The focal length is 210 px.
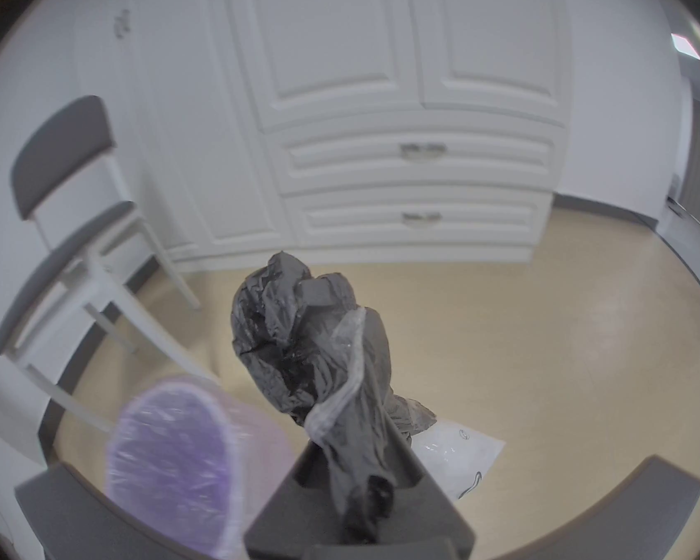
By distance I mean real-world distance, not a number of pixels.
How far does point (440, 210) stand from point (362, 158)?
0.826 ft

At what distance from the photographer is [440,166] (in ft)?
1.57

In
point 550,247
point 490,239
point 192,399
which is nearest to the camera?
point 192,399

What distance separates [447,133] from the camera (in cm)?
42.4

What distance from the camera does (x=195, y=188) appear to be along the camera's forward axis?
0.60m

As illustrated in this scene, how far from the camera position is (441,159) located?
1.527ft

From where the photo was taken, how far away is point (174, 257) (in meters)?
0.84

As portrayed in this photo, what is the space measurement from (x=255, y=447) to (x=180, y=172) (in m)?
0.81

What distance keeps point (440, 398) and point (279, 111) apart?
0.74m

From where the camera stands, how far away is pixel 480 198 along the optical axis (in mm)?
513

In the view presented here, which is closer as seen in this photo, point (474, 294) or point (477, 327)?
point (477, 327)

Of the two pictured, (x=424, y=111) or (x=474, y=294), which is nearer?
(x=424, y=111)

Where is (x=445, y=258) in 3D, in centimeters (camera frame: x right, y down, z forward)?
(31.3, -7.3, 67.5)

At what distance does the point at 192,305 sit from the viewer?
674 mm

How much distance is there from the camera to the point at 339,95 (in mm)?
406

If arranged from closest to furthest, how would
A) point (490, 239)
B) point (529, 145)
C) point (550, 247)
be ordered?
point (529, 145), point (490, 239), point (550, 247)

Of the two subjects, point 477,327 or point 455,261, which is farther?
point 455,261

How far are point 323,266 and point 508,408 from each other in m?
0.67

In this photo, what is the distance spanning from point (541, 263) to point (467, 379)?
1.837 ft

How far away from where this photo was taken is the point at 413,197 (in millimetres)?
551

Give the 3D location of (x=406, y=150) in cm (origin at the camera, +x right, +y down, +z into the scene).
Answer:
(13.3, -31.3, 46.7)

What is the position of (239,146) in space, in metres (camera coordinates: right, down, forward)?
(-0.304, -0.371, 0.506)

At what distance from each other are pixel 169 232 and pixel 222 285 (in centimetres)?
34.8
